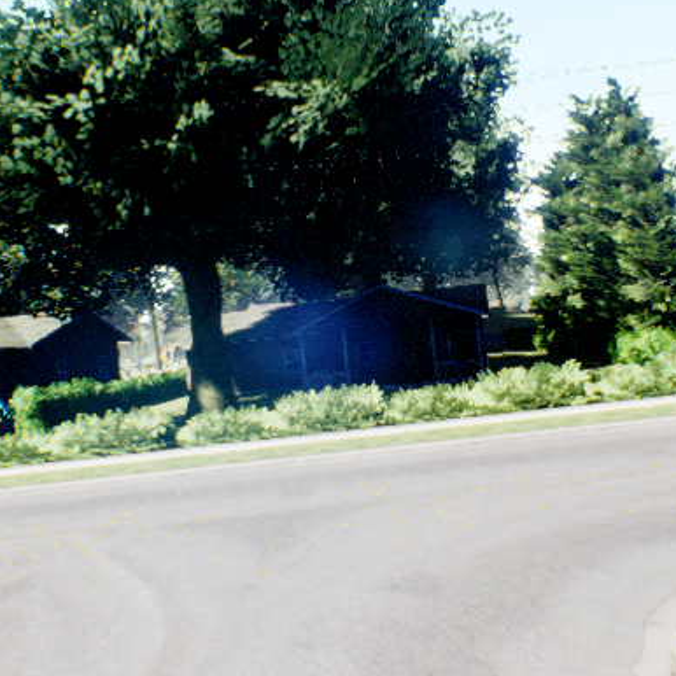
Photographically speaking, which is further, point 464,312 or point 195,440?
point 464,312

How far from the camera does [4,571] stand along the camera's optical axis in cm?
1035

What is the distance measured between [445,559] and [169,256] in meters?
16.4

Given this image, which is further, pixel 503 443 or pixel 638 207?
pixel 638 207

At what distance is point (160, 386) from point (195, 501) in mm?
29225

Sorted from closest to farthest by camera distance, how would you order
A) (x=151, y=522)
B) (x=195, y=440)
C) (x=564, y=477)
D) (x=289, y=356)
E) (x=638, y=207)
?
(x=564, y=477) < (x=151, y=522) < (x=195, y=440) < (x=638, y=207) < (x=289, y=356)

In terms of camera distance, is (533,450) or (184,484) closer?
(533,450)

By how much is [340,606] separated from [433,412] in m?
12.4

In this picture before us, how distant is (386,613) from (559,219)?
43.0m

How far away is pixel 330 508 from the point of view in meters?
11.3

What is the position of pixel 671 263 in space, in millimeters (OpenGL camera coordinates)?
(17967, 4024, -28211)

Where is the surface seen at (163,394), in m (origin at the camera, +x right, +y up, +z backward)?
(-11.94, -3.74, -41.24)

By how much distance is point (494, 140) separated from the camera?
4374cm

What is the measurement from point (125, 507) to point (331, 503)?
5.04m

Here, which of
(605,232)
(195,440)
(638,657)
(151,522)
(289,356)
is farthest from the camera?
(289,356)

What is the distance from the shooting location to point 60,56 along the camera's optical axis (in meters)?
16.7

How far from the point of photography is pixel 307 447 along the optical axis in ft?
56.5

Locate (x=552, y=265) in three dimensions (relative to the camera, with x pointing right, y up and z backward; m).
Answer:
(17.42, 5.95, -43.32)

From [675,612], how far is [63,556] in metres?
9.62

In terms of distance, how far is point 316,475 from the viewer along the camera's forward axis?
1415cm

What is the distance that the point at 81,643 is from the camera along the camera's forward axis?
740cm

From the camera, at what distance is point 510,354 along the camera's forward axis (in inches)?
1863

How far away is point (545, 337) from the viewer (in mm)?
44724
